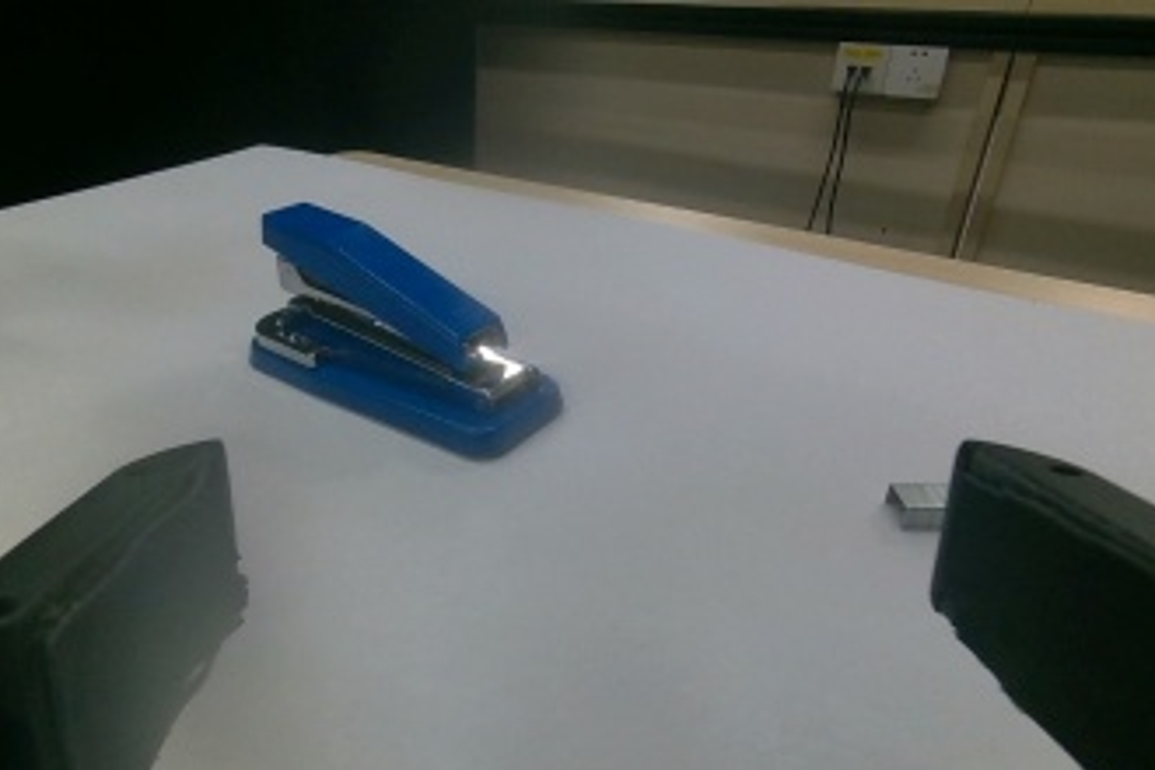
the stapler at (383, 341) how wide
Round it.
Answer:
That'd be about 6 cm.
The stapler at (383, 341) — depth? Round it.
Answer:
About 28 cm from the camera.
